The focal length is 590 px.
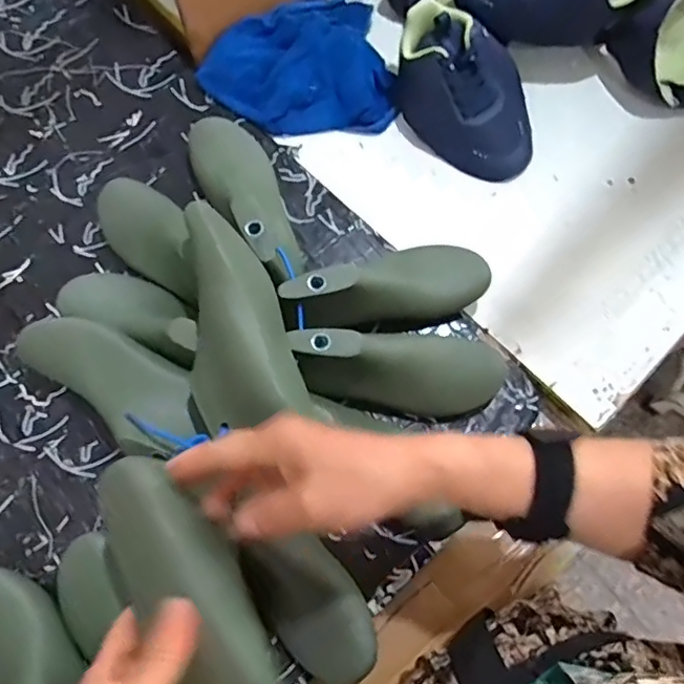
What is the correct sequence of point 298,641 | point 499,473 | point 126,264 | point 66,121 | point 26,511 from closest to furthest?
point 499,473, point 298,641, point 26,511, point 126,264, point 66,121

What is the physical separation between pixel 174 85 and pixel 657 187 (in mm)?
517

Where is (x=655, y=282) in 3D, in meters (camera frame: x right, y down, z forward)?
(0.305, -0.058, 0.573)

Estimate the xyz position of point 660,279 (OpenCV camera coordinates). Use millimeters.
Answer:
(311, -61, 574)

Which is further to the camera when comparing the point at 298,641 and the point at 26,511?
the point at 26,511

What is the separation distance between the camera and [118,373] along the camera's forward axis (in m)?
0.468

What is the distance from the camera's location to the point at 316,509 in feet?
1.001

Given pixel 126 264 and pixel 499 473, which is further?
pixel 126 264

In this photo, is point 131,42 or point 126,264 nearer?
point 126,264

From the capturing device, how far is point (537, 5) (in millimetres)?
598

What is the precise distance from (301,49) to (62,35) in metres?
0.266

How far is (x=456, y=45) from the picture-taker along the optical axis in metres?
0.586

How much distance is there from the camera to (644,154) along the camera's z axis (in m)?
0.619

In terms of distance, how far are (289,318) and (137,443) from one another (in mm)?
148

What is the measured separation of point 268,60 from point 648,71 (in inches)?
15.69

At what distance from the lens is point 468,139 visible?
0.594m

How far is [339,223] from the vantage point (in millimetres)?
573

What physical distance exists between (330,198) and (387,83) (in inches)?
6.26

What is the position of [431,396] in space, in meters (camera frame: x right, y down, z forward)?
(0.075, 0.045, 0.492)

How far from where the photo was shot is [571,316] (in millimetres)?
562

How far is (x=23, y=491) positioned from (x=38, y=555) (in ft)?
0.175

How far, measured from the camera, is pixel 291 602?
0.447 m

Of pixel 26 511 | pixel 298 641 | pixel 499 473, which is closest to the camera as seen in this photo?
pixel 499 473
